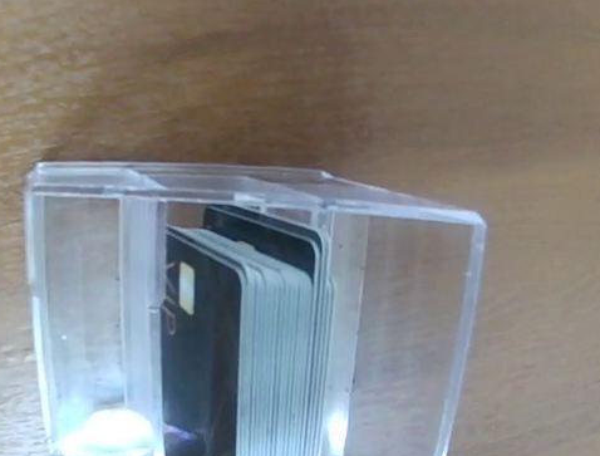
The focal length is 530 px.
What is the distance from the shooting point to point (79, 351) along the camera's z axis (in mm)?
164

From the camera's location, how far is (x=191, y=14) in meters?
0.151

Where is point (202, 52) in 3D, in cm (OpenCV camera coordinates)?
(-3.0, -5.4, 15.4)

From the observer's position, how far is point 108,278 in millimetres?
161

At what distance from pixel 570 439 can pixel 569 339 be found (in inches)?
1.99

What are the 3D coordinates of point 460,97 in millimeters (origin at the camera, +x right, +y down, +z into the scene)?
(52, -43, 165)

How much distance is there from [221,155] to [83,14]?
0.065m

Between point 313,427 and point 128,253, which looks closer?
point 313,427

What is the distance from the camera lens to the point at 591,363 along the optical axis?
7.49 inches

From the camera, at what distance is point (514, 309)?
0.181 metres

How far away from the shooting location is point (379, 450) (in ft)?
0.603

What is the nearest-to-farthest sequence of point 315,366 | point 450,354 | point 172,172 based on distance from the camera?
point 315,366 < point 172,172 < point 450,354

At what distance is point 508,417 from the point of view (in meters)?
0.189

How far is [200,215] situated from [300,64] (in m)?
0.055

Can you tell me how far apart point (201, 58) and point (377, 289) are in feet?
0.303

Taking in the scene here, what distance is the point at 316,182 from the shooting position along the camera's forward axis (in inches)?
6.40

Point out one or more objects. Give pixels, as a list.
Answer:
- credit cards (245, 402)
- clear plastic box (394, 364)

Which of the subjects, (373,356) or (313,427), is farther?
(373,356)
